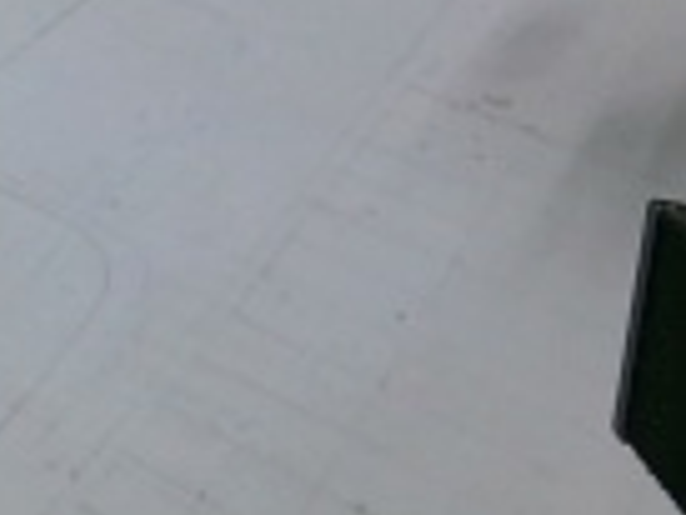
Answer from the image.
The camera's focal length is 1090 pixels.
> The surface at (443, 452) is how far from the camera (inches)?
Maybe 12.1 in.
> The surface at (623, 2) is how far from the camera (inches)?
Maybe 19.2 in.
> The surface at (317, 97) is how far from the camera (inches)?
Maybe 16.1 in.
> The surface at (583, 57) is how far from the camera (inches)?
Maybe 17.9 in.
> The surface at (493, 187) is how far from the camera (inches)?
Maybe 15.3 in.
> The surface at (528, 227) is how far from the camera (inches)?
Maybe 14.9 in.
